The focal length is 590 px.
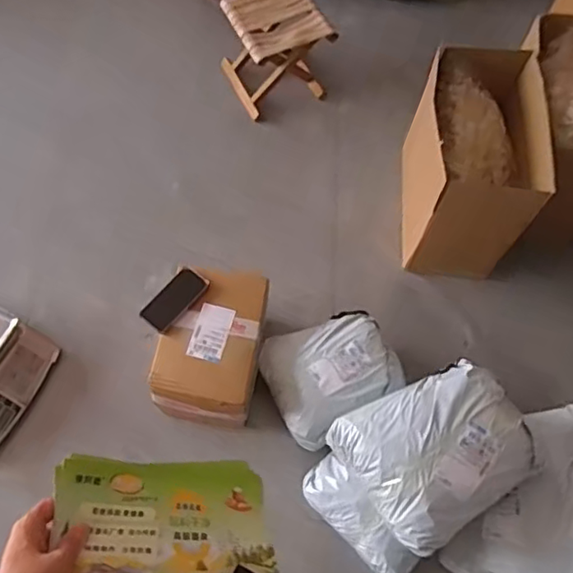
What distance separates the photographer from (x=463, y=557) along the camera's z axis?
1.237m

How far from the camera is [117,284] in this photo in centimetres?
150.4

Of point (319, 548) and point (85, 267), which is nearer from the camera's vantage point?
point (319, 548)

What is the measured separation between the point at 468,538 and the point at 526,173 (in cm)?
79.5

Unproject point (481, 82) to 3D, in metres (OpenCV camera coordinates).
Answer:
(0.433, -0.467, 1.498)

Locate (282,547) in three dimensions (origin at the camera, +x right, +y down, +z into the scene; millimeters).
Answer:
(-18, 568, 1250)

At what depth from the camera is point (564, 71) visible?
1514 mm

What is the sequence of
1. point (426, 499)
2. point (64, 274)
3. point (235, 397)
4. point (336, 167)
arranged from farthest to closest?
point (336, 167) → point (64, 274) → point (235, 397) → point (426, 499)

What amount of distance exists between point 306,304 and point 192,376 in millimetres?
409

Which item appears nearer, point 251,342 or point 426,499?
point 426,499

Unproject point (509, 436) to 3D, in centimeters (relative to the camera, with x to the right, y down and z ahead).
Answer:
(37.7, 27.0, 109.5)

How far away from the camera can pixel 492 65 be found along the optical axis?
1.512 meters

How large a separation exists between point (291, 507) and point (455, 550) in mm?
338

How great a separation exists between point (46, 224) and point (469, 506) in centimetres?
120.3

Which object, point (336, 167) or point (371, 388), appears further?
point (336, 167)

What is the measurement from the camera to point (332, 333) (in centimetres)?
130.7

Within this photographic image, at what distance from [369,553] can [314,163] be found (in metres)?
1.083

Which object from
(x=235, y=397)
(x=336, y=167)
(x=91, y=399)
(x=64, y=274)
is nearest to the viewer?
(x=235, y=397)

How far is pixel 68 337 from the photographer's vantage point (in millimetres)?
1379

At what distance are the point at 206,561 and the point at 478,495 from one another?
0.672 metres

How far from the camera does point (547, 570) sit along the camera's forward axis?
1.164 m

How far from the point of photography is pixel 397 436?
3.524 feet

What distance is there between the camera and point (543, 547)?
1.169 meters
